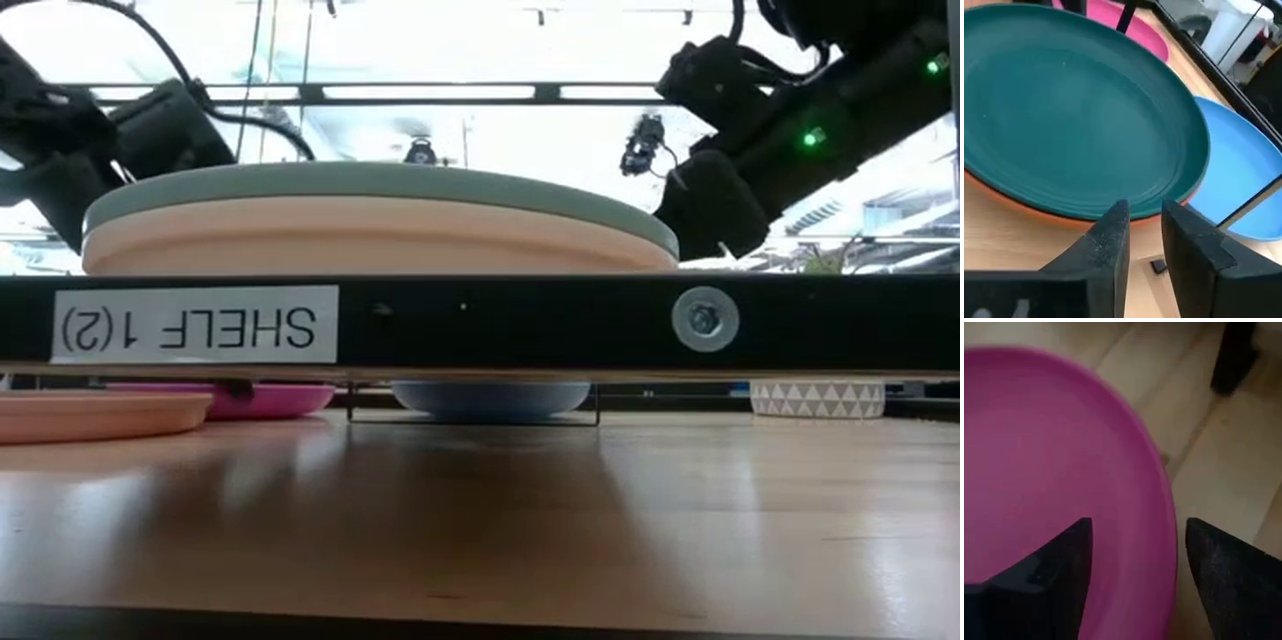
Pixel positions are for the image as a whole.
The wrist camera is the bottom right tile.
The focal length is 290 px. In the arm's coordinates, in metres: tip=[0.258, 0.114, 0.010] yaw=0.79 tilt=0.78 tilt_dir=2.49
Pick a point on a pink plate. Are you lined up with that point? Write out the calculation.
Pink plate: at (985, 472)
Where the gripper would land if lowered vertically: (1145, 537)
Error right in the image ≈ -0.078 m
Error up in the image ≈ 0.036 m
Image right, in the arm's axes = (cos(yaw), sin(yaw)) = (cos(0.79), sin(0.79)) = (0.704, 0.710)
Image up, in the arm's axes = (-sin(yaw), cos(yaw)) = (-0.710, 0.704)
Move = error right × image right + error up × image up = -0.078 × (0.704, 0.710) + 0.036 × (-0.710, 0.704) = (-0.080, -0.030) m
Goal = tip + move = (0.258, 0.114) + (-0.080, -0.030) = (0.178, 0.084) m
Length of the move = √((-0.080)² + (-0.030)²) = 0.085 m
Lined up (within 0.02 m)? 0.085 ≥ 0.02, so no
